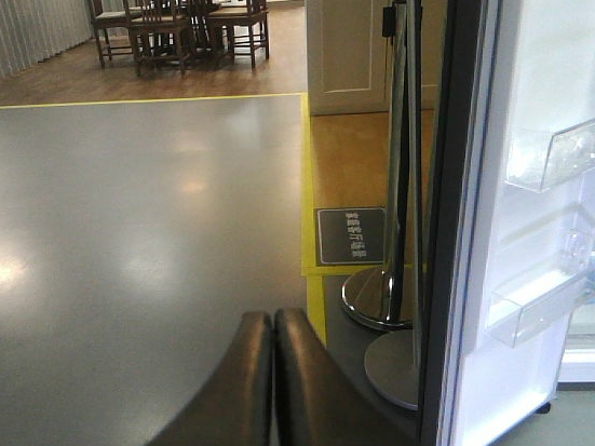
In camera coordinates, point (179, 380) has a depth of 139.9 centimeters.
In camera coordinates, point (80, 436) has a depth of 125.1 centimeters.
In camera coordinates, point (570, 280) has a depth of 99.3 centimeters.
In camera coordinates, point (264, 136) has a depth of 311.8 centimeters.
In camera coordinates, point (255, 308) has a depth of 165.4 centimeters.
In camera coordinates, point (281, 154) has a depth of 282.7 centimeters.
